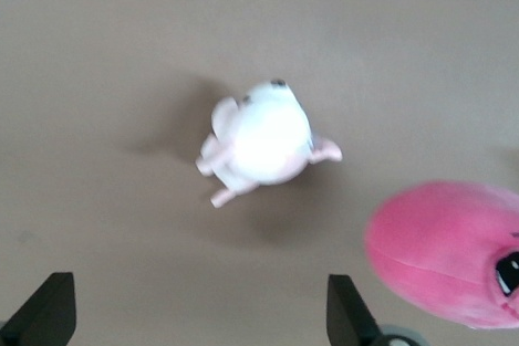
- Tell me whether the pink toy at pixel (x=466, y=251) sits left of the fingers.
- no
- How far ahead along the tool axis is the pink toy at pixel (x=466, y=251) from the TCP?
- Around 195 mm forward.
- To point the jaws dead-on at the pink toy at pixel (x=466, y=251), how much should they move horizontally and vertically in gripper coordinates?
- Move the gripper 213 mm right and 52 mm down.
